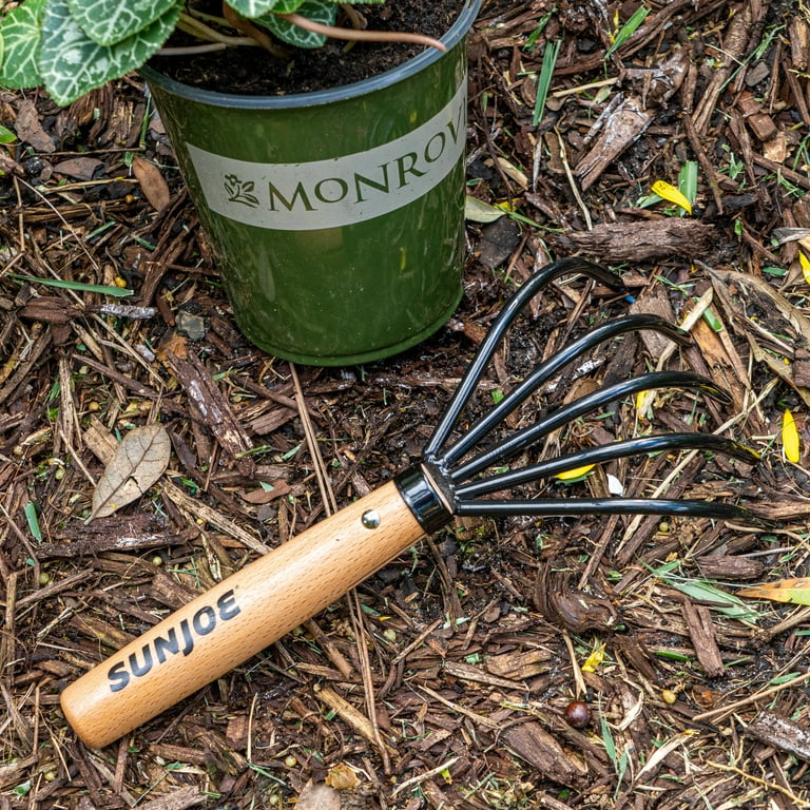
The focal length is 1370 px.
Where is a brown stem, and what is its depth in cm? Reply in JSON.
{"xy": [361, 33], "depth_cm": 46.1}
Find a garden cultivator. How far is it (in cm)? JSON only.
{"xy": [394, 522], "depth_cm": 51.5}
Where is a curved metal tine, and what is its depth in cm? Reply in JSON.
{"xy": [612, 507], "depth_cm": 51.0}
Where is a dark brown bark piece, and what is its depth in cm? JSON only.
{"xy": [645, 239], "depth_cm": 61.9}
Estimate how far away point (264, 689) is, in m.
0.543
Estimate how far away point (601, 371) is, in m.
0.601
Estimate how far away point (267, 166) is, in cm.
50.9
